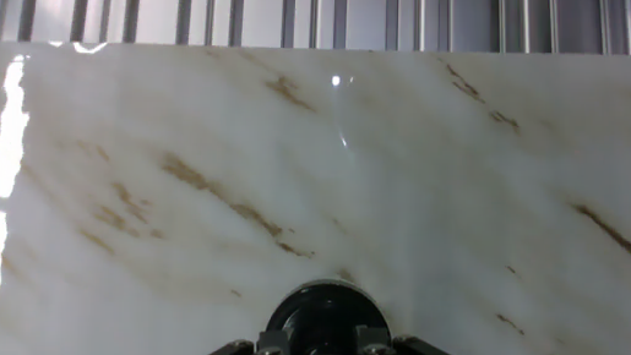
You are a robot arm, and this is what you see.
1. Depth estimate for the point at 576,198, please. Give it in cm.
39.2 cm
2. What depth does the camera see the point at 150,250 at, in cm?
39.4 cm
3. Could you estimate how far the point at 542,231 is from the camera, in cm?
38.9 cm
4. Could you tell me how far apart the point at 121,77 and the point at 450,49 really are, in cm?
24.7 cm
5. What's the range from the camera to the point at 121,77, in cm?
41.8 cm
